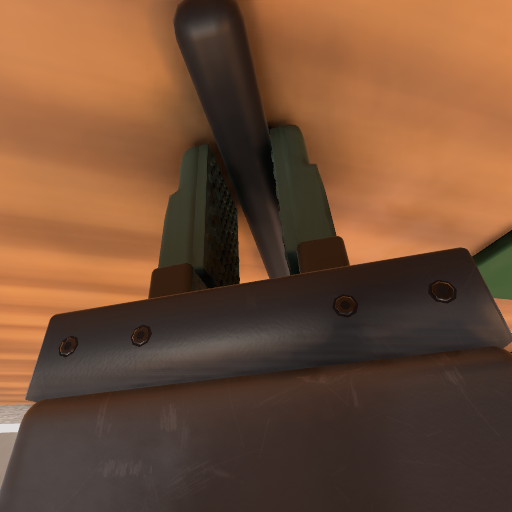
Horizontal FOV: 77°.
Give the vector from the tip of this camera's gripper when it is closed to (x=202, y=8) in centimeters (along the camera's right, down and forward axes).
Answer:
(-1.0, -2.5, -5.4)

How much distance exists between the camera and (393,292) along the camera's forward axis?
0.062 meters

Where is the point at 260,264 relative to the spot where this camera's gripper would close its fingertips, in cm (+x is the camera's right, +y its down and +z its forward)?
(0.5, 3.7, 6.1)

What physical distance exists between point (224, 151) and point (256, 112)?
0.055 feet

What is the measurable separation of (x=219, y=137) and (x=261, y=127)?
0.53 inches

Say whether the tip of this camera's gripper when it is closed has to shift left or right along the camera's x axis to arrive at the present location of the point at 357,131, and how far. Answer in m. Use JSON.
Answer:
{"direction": "right", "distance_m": 0.039}

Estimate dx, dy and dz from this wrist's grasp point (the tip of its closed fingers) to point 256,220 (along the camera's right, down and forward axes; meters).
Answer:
(0.002, 0.017, 0.006)

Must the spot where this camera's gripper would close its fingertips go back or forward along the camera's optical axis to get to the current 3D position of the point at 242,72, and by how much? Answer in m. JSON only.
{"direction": "back", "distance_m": 0.043}

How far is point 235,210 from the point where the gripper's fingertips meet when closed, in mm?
18

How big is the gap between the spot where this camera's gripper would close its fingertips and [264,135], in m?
0.026

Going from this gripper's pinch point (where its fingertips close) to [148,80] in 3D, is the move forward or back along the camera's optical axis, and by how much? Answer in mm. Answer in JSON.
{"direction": "back", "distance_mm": 30}

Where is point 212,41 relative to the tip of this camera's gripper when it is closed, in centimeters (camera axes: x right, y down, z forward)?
(-0.8, -1.9, -5.0)

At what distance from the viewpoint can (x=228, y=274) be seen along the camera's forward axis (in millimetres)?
109

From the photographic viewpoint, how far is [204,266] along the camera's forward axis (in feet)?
0.281

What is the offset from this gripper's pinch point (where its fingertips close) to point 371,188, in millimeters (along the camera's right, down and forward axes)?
(52, 2, 14)

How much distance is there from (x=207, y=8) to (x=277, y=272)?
118 mm

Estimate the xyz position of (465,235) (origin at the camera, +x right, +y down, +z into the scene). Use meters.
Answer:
(0.114, -0.011, 0.176)

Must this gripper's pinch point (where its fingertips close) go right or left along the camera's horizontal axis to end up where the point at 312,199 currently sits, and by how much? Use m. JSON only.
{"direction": "right", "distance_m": 0.017}

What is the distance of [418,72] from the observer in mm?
100

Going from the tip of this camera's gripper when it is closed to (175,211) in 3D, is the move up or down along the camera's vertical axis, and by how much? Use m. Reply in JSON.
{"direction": "down", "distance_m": 0.018}
